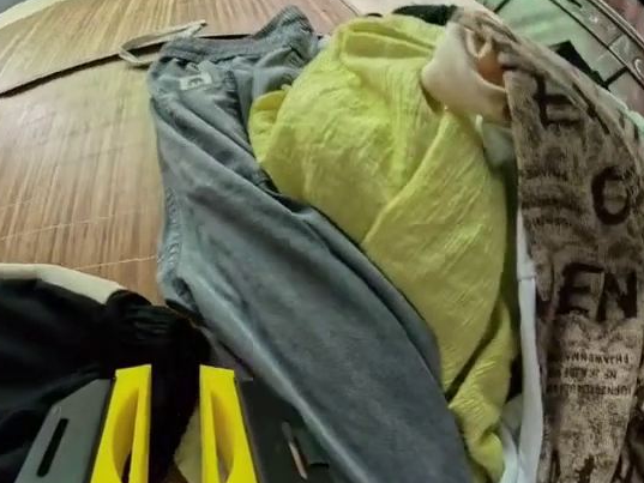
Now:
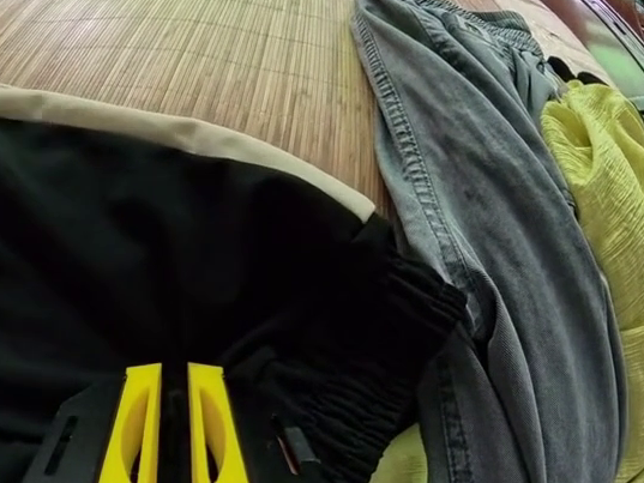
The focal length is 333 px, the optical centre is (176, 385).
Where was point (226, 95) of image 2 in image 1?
[72, 220]
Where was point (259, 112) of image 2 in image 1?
[92, 224]
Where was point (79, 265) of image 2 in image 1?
out of view
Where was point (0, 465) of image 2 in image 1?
out of view
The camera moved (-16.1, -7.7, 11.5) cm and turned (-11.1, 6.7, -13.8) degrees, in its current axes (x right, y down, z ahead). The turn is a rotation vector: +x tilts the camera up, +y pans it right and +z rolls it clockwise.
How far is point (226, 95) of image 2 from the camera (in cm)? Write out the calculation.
In image 1: (72, 220)
Lens distortion: too large to triangulate
Depth ≈ 22.4 cm
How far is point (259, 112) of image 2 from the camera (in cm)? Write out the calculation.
In image 1: (92, 224)
Lens distortion: too large to triangulate
Depth ≈ 22.3 cm
